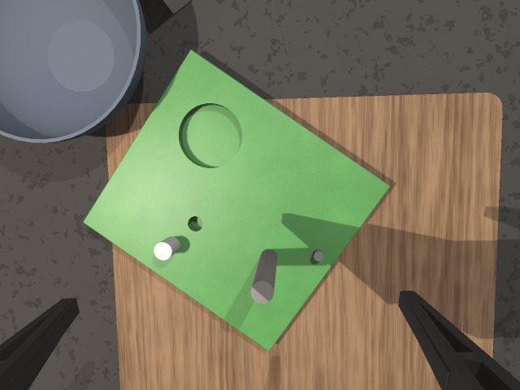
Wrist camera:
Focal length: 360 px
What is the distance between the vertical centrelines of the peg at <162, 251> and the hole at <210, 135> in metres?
0.08 meters.

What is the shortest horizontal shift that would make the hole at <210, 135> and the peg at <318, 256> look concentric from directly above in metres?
0.11 meters.

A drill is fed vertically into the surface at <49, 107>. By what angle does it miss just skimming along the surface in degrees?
53 degrees.

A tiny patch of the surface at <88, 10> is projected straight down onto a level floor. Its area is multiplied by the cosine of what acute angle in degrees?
31 degrees.

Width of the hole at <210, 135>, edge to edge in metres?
0.04 meters.

